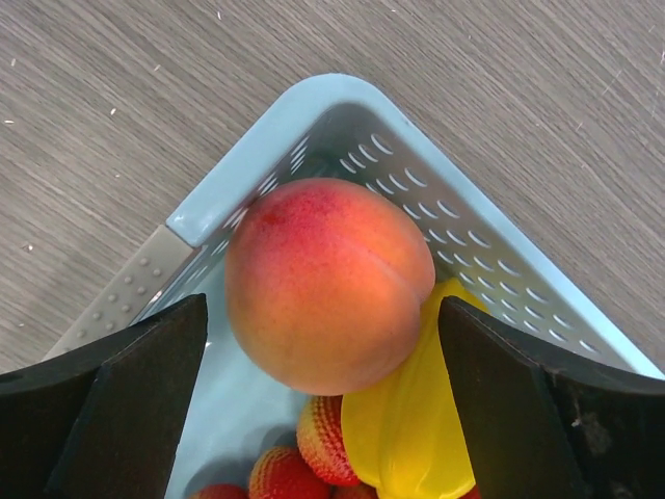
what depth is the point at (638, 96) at 0.211 meters
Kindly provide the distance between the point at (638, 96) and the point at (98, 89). 0.265 meters
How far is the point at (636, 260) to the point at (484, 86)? 0.128 meters
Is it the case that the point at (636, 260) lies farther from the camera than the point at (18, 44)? Yes
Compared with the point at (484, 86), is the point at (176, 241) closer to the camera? Yes
